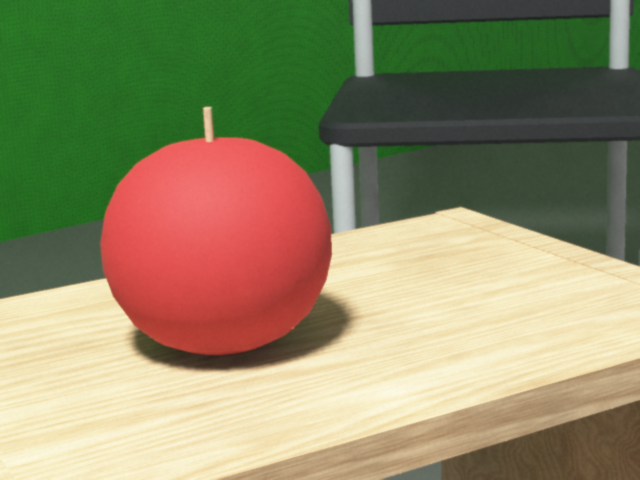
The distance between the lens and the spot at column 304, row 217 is 0.366 m.
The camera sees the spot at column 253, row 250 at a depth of 0.355 m.
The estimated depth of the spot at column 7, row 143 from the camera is 2.786 m.
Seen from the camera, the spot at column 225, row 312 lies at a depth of 0.358 m.
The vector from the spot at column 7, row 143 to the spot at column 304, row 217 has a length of 2.526 m.
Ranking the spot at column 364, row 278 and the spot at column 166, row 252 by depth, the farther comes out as the spot at column 364, row 278.
